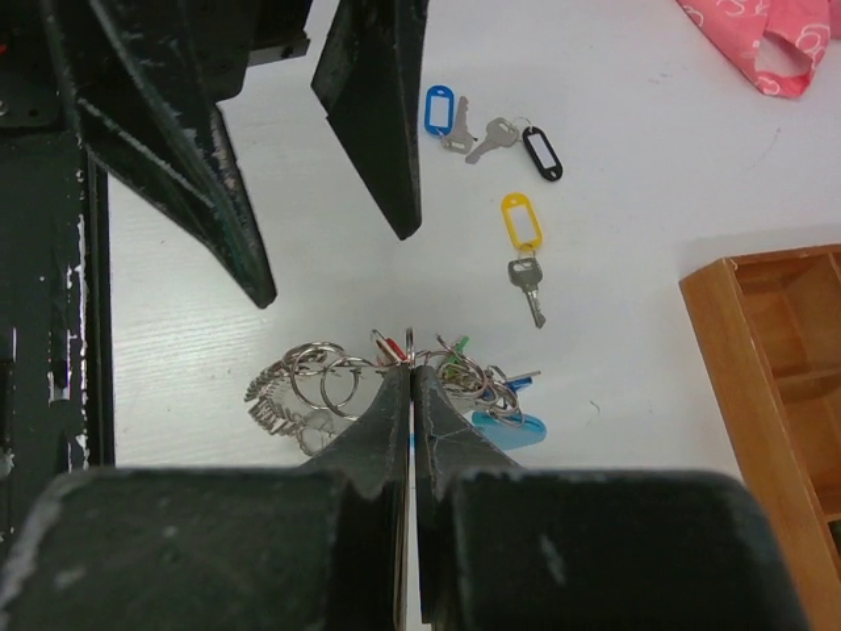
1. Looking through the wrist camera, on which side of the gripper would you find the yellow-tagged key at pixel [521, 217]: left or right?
right
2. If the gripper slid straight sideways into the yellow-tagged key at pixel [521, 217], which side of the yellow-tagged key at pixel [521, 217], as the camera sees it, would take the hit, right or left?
left
